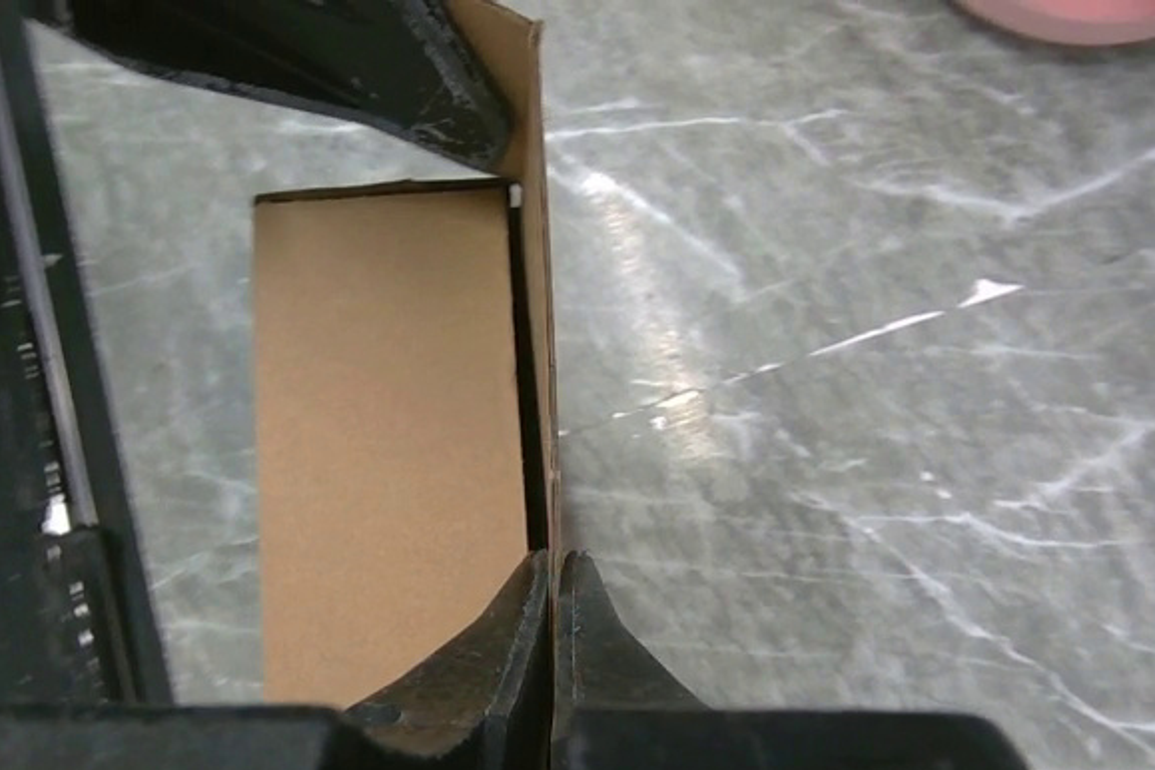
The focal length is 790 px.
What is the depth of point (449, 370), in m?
0.176
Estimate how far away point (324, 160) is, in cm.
39.3
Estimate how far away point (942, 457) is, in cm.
34.9
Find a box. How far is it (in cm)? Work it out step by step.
Position in the image: (403, 304)
Opposite edges: (257, 357), (552, 348)
Apparent size = √((552 − 257)² + (357 − 348)²) = 295 px
Physical size ≈ 6.8 cm
Depth = focal length × physical size ÷ apparent size = 790 × 6.8 ÷ 295 = 18.2 cm
